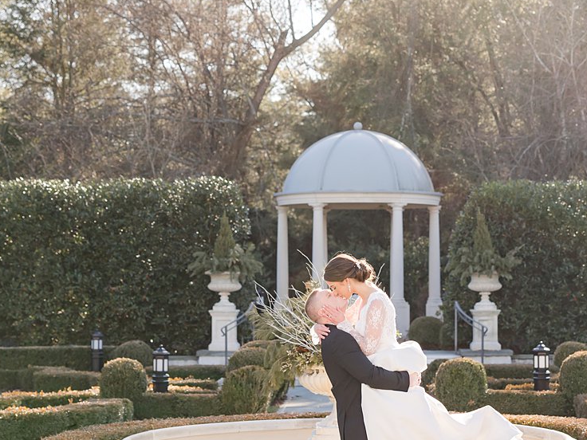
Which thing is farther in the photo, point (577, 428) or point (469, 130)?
point (469, 130)

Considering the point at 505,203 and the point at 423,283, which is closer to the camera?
the point at 505,203

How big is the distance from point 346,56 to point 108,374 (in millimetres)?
21083

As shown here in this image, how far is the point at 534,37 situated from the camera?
97.3ft

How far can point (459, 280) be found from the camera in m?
21.9

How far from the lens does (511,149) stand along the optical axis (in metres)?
30.0

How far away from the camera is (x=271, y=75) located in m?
33.9

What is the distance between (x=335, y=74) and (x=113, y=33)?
6839 mm

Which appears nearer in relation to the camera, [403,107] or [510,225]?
[510,225]

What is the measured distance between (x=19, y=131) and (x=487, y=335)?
1702 cm

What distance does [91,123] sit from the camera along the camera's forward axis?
32.4m

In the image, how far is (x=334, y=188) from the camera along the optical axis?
2356 cm

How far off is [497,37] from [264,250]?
9303 millimetres

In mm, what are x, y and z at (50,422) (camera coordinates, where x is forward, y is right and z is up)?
(13322, -2921, -2450)

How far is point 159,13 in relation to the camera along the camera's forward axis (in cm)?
3274

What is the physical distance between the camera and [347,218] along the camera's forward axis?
32.7 m

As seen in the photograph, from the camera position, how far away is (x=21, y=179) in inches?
905

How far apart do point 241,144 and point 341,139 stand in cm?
958

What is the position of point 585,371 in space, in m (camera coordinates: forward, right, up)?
(13.94, 3.81, -1.99)

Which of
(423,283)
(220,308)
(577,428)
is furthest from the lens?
(423,283)

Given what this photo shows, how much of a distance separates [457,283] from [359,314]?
51.9 ft

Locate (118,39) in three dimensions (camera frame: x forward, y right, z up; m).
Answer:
(33.39, -5.30, 5.49)

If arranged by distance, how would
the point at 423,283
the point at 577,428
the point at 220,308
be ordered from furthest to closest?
1. the point at 423,283
2. the point at 220,308
3. the point at 577,428
